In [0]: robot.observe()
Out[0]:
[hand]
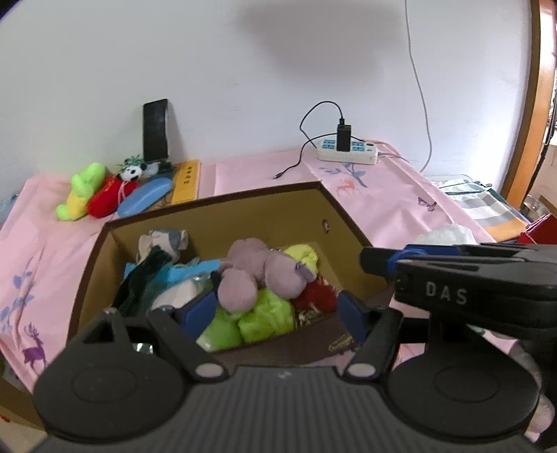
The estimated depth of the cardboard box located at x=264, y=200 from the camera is thirty-five centimetres.
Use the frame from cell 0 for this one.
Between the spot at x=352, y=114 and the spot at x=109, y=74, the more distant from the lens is the spot at x=352, y=114.
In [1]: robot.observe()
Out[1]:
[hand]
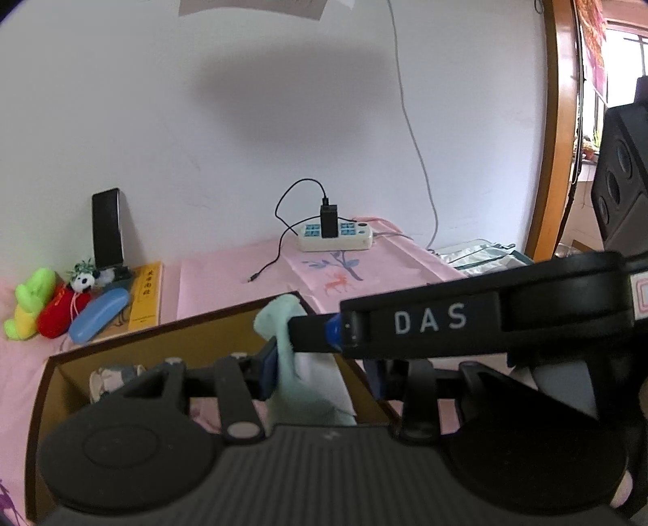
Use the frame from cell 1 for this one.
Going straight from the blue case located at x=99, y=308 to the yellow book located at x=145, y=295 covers ten centimetres.
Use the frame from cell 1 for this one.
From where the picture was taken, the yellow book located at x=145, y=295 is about forty-nine centimetres away.
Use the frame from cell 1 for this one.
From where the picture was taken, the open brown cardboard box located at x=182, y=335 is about twenty-nine centimetres away.
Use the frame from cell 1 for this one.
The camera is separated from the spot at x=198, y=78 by forty-eight centimetres.
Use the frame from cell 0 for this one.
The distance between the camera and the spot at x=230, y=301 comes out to twenty-two centimetres.
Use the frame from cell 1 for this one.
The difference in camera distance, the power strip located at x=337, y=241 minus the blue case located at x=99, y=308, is twenty-five centimetres.
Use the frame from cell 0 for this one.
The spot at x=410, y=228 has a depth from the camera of forty-four centimetres.
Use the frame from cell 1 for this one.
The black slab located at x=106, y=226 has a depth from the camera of forty-eight centimetres.
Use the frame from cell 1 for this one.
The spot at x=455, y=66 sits seventy-one centimetres from the camera.
